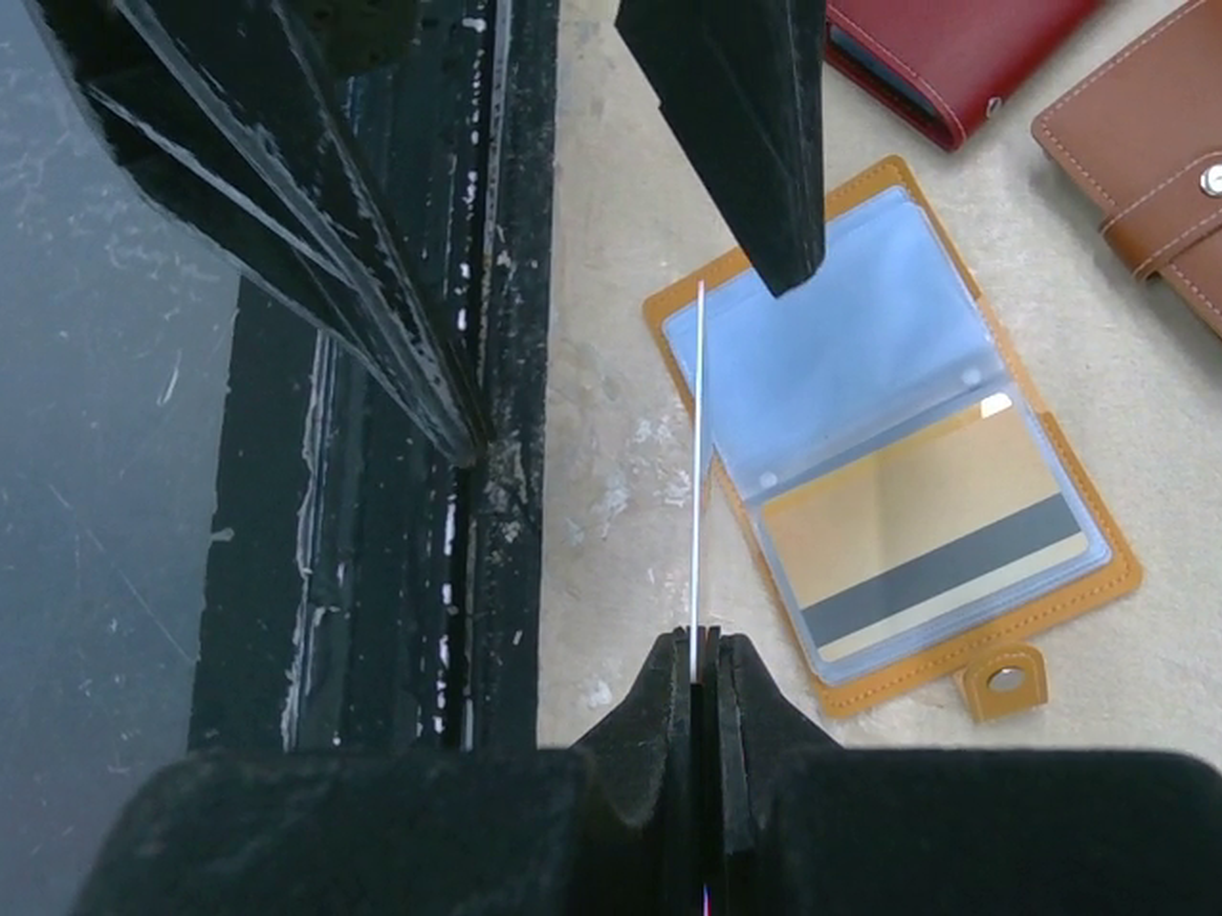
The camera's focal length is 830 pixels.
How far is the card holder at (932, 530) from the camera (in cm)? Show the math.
True size ≈ 9.9 cm
Edges: (744, 526), (1019, 367)
Size in pixels = sqrt((1019 - 744)^2 + (526 - 367)^2) = 318 px
Depth = focal length * true size / size in pixels = 830 * 9.9 / 318 = 25.8 cm
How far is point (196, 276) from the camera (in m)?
0.36
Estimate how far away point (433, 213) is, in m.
0.34
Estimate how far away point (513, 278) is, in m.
0.33
